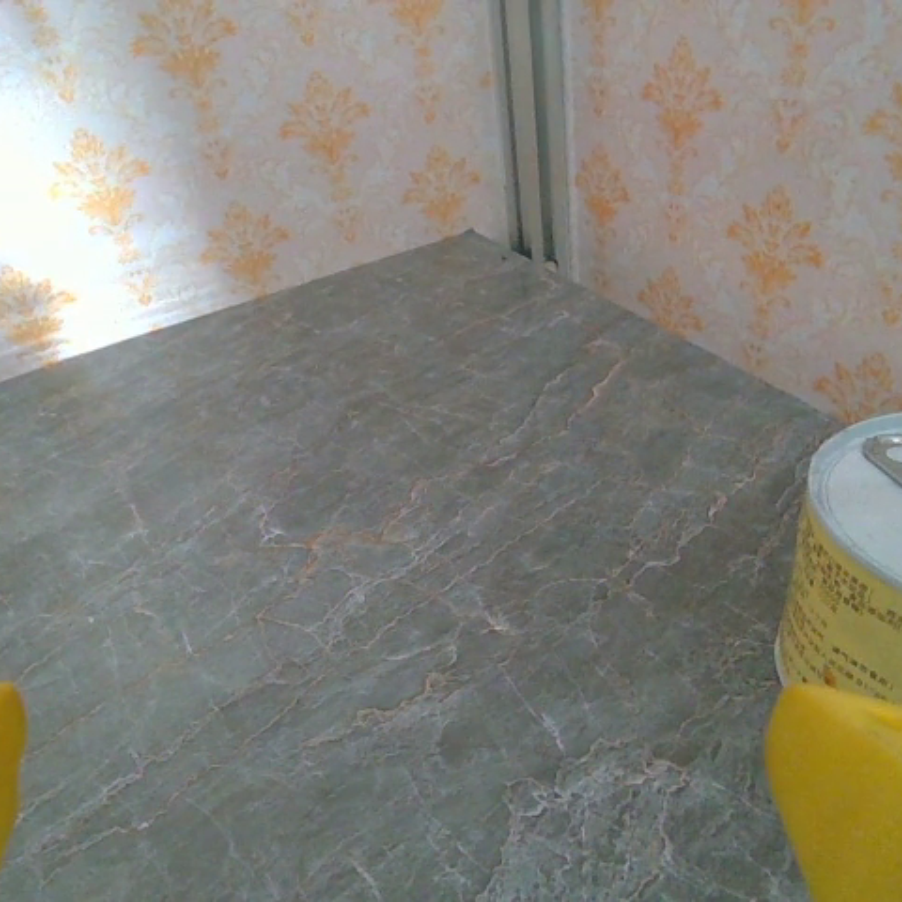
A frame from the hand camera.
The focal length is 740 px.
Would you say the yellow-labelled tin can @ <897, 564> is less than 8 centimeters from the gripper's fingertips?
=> no
